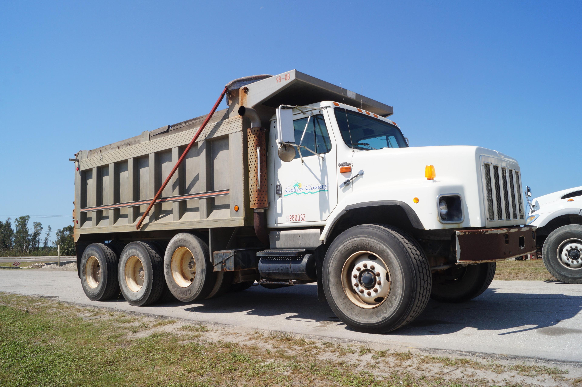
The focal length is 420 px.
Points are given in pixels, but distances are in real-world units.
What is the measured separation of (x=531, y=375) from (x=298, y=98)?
4910 mm

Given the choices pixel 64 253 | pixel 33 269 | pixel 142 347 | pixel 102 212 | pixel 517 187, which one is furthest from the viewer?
pixel 64 253

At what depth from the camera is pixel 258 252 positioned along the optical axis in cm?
632

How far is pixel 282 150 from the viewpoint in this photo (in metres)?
5.43

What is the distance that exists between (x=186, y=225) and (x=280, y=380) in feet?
14.8

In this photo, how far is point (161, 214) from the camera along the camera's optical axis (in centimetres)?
794

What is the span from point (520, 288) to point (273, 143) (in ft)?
17.2

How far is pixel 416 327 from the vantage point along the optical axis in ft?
16.5

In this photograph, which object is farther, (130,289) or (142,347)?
(130,289)

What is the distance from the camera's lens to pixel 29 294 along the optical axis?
396 inches

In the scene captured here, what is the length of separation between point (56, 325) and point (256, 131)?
3965mm

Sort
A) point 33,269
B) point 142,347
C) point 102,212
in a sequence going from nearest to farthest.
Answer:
point 142,347 < point 102,212 < point 33,269

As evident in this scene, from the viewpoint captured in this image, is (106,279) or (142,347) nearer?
(142,347)

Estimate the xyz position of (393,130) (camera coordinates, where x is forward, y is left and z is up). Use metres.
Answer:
(6.82, -1.65, 1.03)

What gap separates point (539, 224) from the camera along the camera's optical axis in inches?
341

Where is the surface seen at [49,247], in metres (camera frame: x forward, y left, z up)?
(77.44, 44.39, -9.90)

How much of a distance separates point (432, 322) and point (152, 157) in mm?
5725

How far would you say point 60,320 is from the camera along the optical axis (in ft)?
20.7

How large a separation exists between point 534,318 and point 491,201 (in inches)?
61.6

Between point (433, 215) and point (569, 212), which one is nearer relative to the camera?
point (433, 215)

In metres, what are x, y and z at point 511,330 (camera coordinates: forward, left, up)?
(4.59, -2.41, -1.49)

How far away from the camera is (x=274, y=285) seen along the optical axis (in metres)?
8.48

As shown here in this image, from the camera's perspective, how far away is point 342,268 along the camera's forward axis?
16.6 ft
